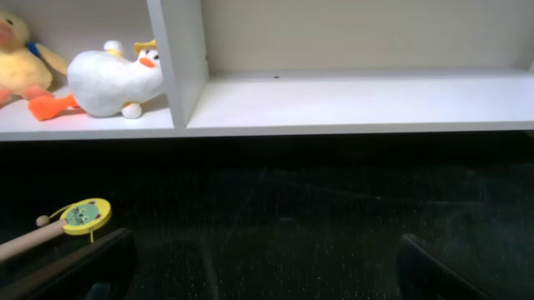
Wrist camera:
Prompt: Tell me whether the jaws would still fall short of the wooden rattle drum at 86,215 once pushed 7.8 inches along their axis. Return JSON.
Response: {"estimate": false}

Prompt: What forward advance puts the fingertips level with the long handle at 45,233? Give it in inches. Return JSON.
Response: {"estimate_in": 5.0}

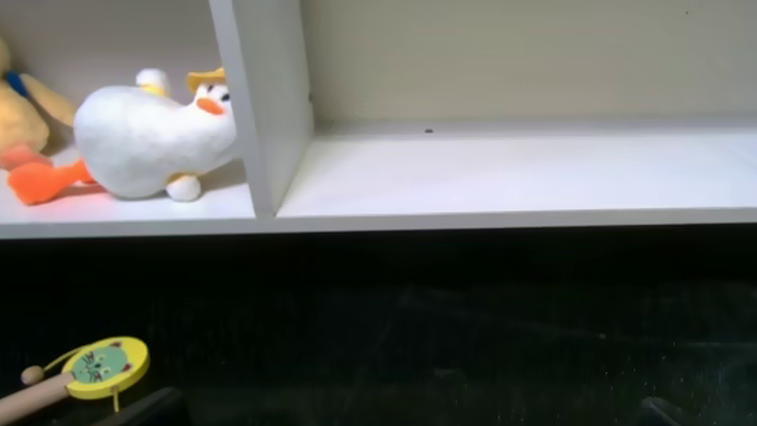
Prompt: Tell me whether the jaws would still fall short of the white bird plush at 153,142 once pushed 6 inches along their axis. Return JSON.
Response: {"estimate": true}

